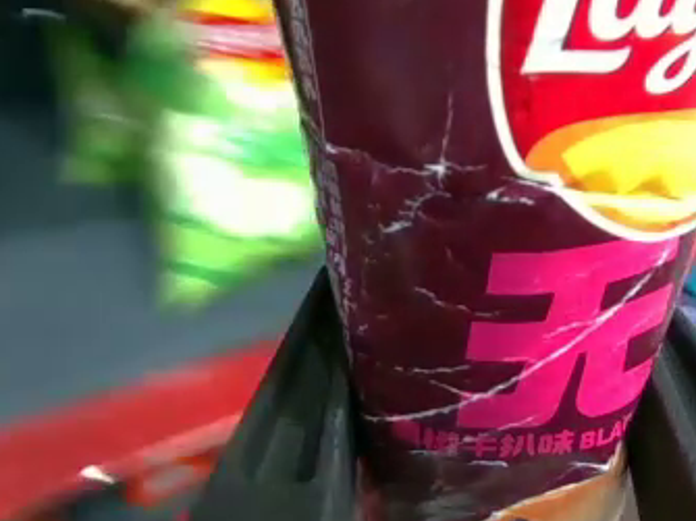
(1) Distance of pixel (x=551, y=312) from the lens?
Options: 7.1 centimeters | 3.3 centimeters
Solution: 7.1 centimeters
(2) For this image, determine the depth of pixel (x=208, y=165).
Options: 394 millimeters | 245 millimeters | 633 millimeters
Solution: 394 millimeters
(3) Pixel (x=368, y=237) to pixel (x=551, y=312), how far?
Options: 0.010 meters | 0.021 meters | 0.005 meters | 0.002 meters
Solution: 0.021 meters
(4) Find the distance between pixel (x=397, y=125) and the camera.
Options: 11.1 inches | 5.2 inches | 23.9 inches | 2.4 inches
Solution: 2.4 inches
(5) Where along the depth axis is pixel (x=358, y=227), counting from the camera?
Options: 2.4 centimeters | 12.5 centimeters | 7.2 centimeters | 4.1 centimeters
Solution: 7.2 centimeters
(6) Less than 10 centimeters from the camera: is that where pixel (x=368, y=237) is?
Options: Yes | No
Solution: Yes
